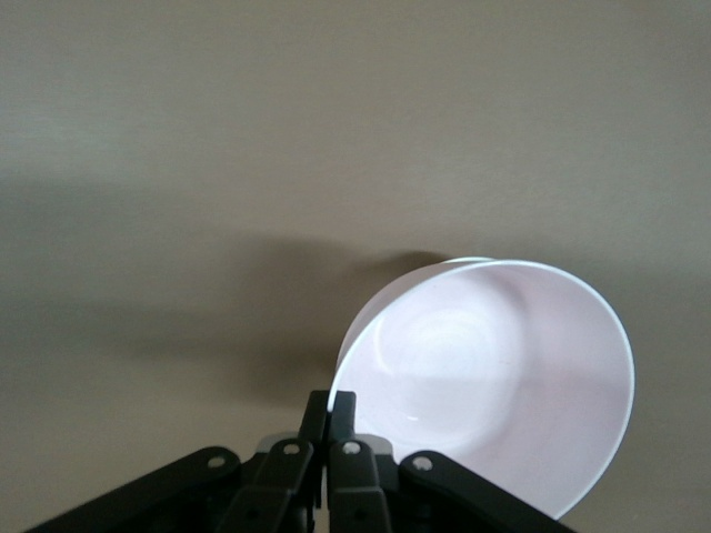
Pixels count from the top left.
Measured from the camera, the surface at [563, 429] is 8 inches away.
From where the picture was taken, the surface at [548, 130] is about 12 inches away.
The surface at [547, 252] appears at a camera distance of 12 inches.
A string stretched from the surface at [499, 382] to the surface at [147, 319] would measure 9 inches.
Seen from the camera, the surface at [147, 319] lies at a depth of 11 inches.
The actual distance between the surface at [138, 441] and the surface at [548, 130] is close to 14 inches.
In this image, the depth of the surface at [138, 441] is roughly 11 inches.
